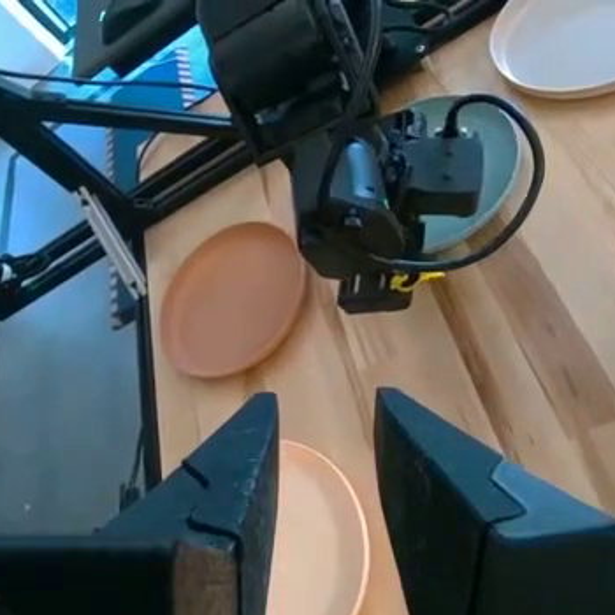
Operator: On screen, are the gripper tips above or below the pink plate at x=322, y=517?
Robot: above
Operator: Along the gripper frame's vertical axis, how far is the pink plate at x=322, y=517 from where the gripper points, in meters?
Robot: down 0.264 m
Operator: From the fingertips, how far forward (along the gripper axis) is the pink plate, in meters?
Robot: about 0.288 m
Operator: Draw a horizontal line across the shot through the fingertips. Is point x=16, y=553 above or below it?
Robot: below
